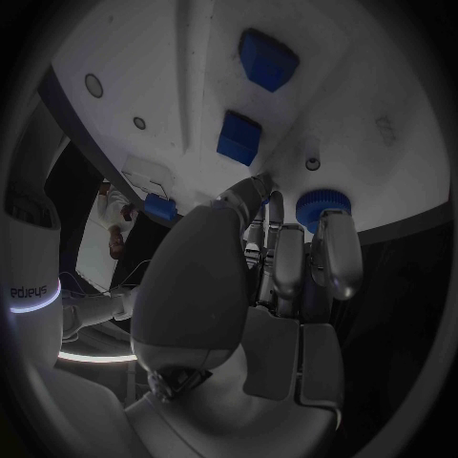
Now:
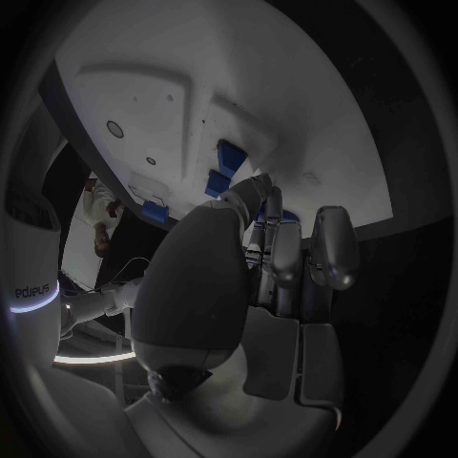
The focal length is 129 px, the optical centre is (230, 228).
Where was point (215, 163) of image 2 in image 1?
[233, 95]
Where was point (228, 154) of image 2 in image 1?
[261, 46]
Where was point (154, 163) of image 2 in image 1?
[143, 127]
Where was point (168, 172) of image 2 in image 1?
[163, 138]
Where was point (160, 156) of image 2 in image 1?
[149, 111]
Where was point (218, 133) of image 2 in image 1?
[239, 18]
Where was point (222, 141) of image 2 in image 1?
[247, 36]
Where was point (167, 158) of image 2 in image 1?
[158, 111]
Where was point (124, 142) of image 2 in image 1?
[107, 104]
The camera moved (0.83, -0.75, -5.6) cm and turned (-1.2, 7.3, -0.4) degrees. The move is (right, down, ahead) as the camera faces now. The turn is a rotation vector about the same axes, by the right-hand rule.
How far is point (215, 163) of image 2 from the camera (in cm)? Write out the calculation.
Match in image 1: (233, 95)
Lens distortion: too large to triangulate
Depth ~ 10.4 cm
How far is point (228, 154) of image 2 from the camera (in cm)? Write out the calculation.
Match in image 1: (261, 46)
Lens distortion: too large to triangulate
Depth ~ 8.1 cm
